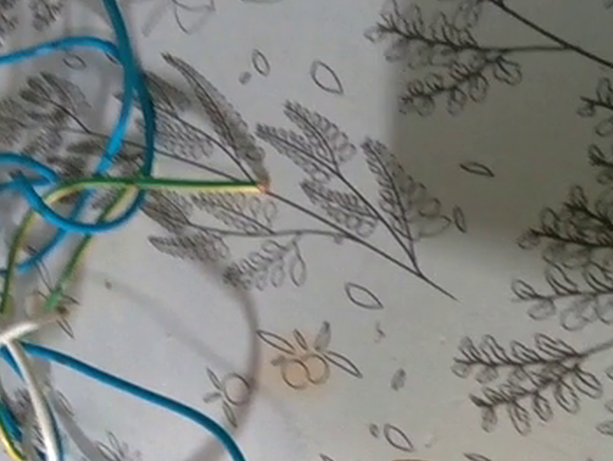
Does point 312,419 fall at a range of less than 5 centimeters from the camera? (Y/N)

N

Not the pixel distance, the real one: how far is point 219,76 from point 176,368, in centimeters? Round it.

They're about 6 centimeters apart.

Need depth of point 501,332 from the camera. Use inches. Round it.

About 4 inches from the camera.

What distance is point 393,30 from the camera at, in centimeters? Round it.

11 centimeters or so.

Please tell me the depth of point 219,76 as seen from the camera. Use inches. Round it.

That's 5 inches.

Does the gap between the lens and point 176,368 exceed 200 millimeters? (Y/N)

N

